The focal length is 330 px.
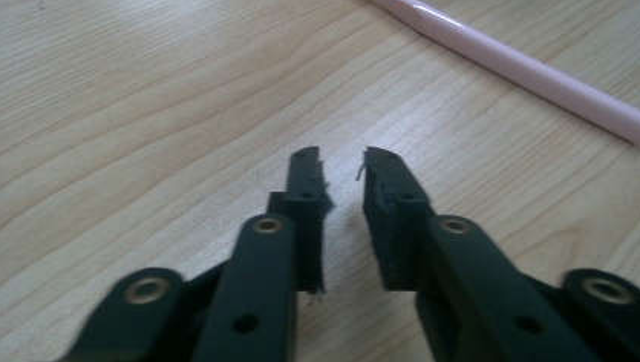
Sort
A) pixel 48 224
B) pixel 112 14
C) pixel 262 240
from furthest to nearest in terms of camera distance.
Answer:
pixel 112 14, pixel 48 224, pixel 262 240

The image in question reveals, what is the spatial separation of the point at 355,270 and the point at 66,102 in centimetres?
13.0

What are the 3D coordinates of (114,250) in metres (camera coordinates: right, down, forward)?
(-0.068, 0.023, 0.110)

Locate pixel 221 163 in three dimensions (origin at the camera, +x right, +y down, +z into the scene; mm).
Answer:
(-37, -7, 124)

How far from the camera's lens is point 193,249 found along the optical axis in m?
0.11

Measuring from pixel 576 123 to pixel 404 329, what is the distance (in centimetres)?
11.3

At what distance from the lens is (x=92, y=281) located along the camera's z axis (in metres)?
0.11

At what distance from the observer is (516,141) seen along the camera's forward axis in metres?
0.13

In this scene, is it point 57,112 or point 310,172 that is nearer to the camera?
point 310,172

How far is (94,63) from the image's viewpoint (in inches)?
5.49

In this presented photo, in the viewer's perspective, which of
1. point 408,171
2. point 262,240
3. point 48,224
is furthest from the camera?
point 48,224

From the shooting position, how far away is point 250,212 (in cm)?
11.7

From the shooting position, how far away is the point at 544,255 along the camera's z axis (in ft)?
0.38

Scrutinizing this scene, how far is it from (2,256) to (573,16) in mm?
260

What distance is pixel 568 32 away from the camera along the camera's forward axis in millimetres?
160

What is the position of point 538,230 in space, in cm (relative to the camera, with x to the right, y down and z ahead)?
(7.9, 1.8, 11.9)

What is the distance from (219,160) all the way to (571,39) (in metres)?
0.17

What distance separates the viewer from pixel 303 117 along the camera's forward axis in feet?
0.44

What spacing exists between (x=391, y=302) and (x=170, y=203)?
0.270 feet

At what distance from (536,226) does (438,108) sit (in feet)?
0.19

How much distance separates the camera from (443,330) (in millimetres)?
69

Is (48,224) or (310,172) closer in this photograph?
(310,172)
